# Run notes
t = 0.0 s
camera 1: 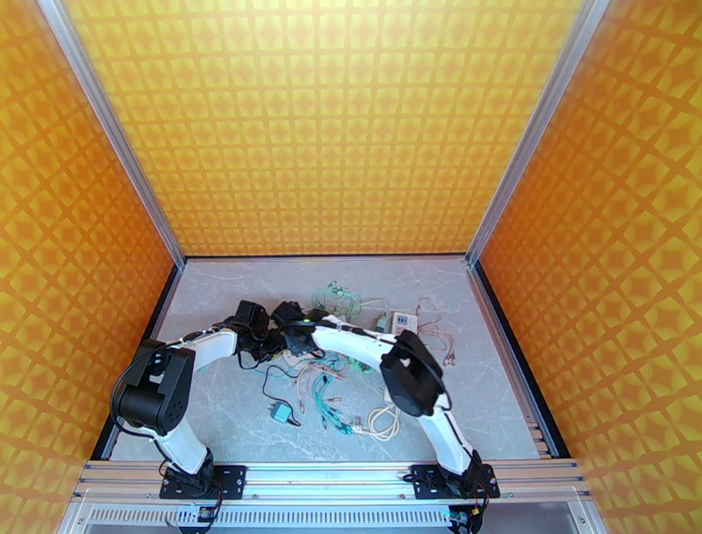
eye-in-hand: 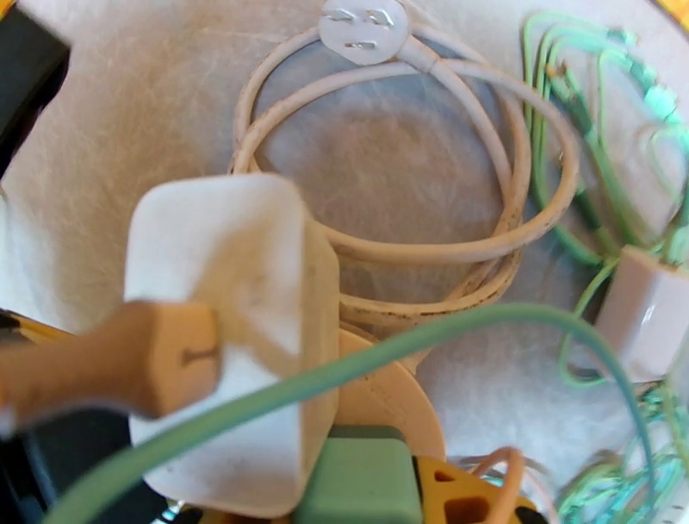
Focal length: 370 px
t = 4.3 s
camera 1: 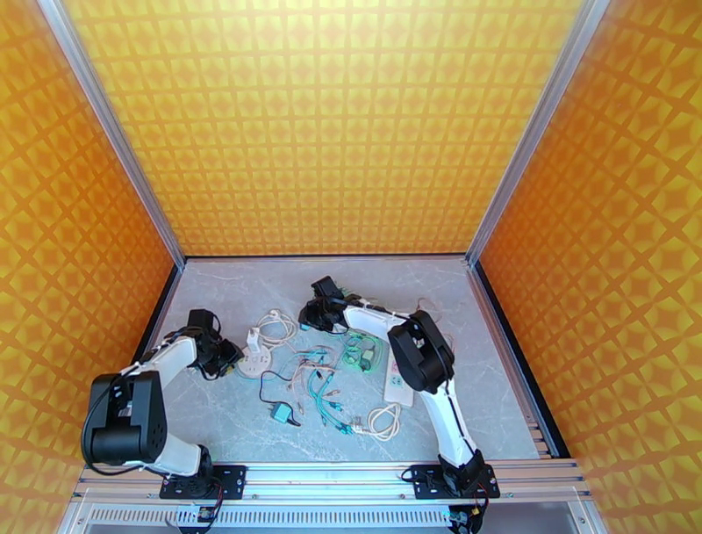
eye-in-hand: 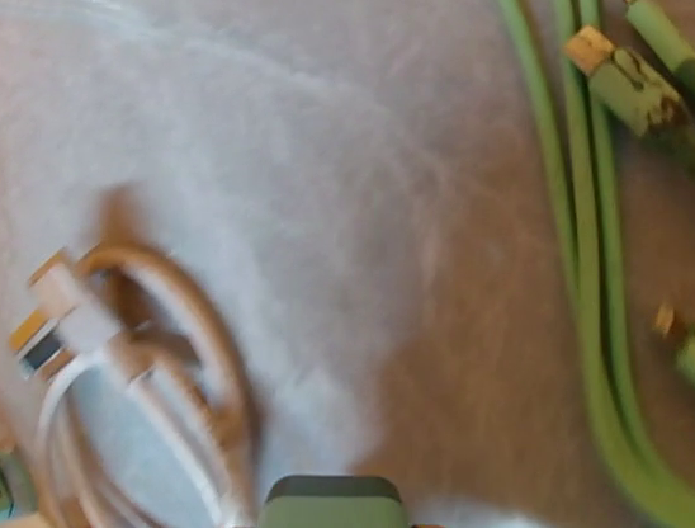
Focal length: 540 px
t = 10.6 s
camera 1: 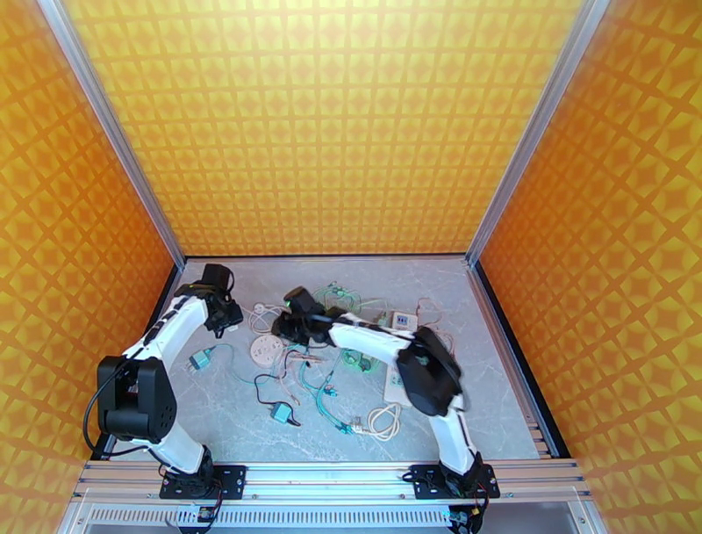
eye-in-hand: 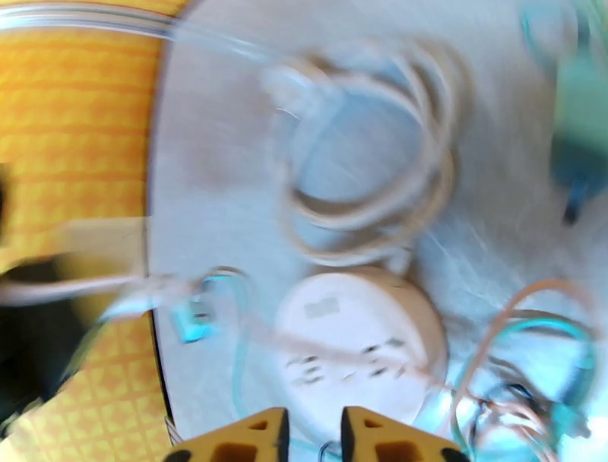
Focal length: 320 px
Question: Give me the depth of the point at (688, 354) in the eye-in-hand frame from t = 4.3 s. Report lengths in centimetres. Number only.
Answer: 7.3

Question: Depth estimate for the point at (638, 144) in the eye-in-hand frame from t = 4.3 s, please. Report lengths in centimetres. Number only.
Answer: 8.1

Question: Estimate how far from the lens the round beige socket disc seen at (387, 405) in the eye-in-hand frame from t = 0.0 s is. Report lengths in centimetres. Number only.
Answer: 9.5

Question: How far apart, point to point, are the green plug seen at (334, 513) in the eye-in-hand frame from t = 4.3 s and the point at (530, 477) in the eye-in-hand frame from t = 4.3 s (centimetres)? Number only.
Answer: 4.2

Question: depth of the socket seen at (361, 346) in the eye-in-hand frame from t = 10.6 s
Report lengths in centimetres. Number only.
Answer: 15.4

